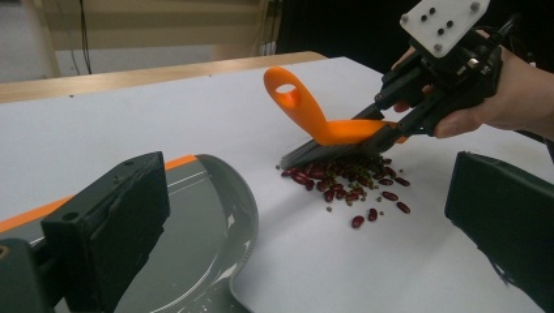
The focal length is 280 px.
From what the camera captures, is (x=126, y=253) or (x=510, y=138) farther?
(x=510, y=138)

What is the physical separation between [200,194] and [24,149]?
0.172 m

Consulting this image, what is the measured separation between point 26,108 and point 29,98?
4.7 cm

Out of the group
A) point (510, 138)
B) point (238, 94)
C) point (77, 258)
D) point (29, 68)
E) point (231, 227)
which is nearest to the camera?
point (77, 258)

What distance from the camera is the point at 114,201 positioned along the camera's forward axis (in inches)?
2.52

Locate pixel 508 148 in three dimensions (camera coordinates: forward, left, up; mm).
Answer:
(461, -381, 14)

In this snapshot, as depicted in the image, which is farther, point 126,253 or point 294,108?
point 294,108

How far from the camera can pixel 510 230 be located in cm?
7.2

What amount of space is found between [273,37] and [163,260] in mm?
1865

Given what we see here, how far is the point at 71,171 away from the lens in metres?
0.250

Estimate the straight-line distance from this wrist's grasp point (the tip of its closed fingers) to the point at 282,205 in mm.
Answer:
161

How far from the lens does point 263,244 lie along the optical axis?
0.227 m

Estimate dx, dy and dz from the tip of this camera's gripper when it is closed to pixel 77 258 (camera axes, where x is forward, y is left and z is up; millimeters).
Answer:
(-56, 49, -18)

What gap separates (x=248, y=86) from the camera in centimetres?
46.9

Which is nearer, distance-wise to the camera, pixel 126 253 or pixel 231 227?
pixel 126 253

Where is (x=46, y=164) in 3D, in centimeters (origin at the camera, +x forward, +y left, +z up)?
(25.1, 20.6, -0.7)

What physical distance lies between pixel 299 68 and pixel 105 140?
0.411 meters

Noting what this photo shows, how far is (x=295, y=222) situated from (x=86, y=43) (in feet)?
4.883

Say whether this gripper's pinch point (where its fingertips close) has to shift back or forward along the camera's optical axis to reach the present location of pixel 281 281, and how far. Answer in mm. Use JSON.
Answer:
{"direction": "forward", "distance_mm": 93}

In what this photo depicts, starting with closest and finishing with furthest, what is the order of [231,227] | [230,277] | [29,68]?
[230,277] < [231,227] < [29,68]

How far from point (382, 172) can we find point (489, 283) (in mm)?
143

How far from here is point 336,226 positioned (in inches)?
10.11

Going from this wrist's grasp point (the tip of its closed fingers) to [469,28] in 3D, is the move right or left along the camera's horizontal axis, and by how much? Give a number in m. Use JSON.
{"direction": "right", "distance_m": 0.124}

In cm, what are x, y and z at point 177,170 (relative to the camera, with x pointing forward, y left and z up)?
(27.1, 9.6, -1.3)

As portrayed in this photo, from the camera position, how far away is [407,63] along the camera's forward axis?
272 mm

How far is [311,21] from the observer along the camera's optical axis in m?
1.337

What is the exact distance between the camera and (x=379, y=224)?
0.881 feet
